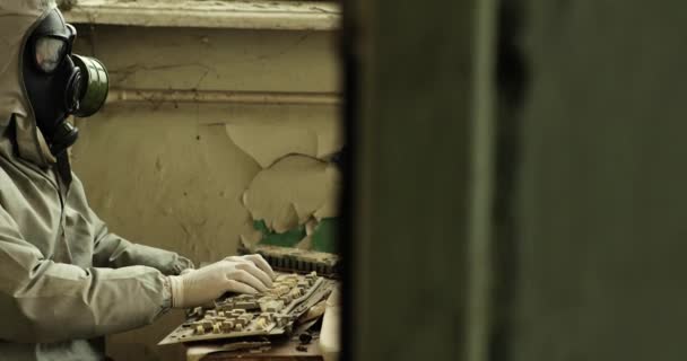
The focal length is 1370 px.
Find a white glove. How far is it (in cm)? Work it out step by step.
Location: (220, 280)
Opposite edges: (172, 292), (271, 269)
Size in pixels = sqrt((271 - 172)^2 + (292 - 269)^2) = 102 px
Real size ≈ 18.4 cm
Depth = focal length * real size / size in pixels = 1370 * 18.4 / 102 = 247.1 cm
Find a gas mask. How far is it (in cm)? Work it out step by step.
Location: (60, 81)
Opposite edges: (51, 11), (69, 146)
Size in pixels = sqrt((69 - 51)^2 + (146 - 11)^2) = 136 px
Real size ≈ 25.2 cm
Depth = focal length * real size / size in pixels = 1370 * 25.2 / 136 = 253.9 cm
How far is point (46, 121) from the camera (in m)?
2.561
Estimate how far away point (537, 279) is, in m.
1.120
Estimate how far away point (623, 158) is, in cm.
111.4
